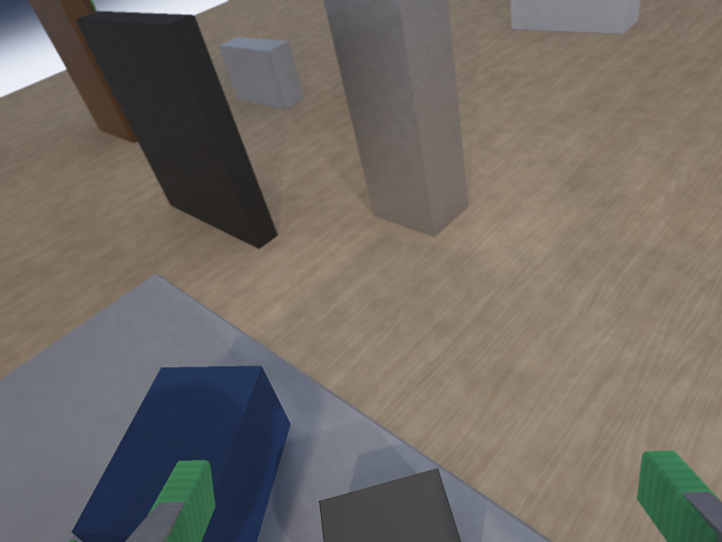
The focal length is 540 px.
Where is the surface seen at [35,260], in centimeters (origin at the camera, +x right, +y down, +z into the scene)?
(-114.0, -3.7, 187.7)

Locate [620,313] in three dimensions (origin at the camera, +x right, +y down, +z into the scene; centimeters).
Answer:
(55.9, 9.2, 115.4)

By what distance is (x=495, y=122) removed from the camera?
1.942 meters

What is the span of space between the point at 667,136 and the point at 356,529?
1.809 meters

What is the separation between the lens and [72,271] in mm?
1767

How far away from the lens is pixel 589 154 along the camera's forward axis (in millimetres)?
1657

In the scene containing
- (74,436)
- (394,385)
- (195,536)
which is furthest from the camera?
(394,385)

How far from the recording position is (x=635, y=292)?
1.191 m

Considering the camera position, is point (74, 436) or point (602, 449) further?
point (602, 449)

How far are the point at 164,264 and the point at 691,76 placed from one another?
6.301 ft

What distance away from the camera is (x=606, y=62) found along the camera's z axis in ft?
7.013

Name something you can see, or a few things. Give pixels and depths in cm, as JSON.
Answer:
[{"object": "block", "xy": [195, 429], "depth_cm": 21.0}]

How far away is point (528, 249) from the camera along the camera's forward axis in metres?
1.376

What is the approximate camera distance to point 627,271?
4.084 feet

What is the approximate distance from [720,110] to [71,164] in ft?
8.612

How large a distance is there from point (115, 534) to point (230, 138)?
1356mm

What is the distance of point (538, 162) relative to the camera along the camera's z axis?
5.519ft

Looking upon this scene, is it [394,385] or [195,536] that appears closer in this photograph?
[195,536]
